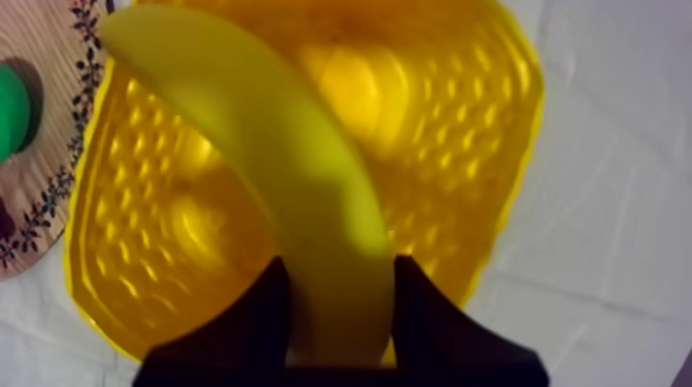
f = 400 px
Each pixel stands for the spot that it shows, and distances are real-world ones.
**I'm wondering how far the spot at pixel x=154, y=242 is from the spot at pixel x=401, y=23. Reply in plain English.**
Around 19.0 centimeters.

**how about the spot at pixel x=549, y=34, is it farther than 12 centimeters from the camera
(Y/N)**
Y

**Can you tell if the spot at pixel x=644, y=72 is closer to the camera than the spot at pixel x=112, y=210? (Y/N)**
N

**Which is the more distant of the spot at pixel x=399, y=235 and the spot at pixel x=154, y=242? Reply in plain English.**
the spot at pixel x=399, y=235

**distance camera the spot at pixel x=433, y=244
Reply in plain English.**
Approximately 21.9 centimeters.

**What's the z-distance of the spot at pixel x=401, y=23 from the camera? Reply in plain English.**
Roughly 21.3 centimeters.

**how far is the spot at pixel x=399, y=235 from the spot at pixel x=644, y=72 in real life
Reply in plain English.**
Approximately 30.5 centimeters.

